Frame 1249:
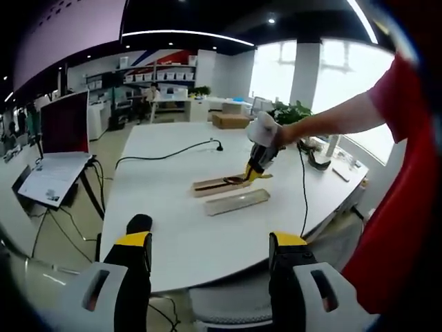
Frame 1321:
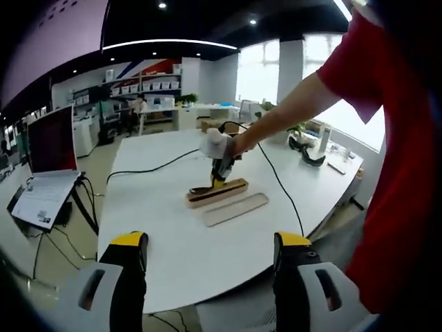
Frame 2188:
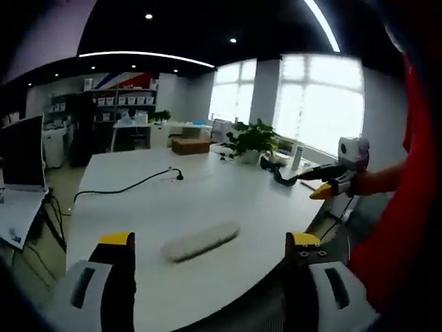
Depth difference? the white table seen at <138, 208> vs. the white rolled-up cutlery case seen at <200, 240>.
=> 0.079 meters
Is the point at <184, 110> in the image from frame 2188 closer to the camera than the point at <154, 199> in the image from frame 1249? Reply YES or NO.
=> NO
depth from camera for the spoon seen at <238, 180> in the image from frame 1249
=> 0.547 meters
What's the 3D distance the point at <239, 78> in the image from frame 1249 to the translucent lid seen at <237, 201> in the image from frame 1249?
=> 5.451 meters
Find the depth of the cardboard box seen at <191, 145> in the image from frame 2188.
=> 1.165 meters
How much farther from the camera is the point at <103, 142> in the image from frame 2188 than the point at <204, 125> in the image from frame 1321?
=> 2.332 meters
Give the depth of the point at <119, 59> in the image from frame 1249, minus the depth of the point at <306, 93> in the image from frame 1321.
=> 3.485 meters
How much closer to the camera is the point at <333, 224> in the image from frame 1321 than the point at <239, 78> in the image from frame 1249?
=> 3.506 meters
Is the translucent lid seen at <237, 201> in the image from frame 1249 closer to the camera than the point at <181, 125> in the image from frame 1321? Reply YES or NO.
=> YES
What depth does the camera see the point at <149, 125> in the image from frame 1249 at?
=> 1.102 meters
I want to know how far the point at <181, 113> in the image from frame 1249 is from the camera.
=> 4.661 meters
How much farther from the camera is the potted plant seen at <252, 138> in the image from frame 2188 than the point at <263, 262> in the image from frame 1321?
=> 0.821 meters
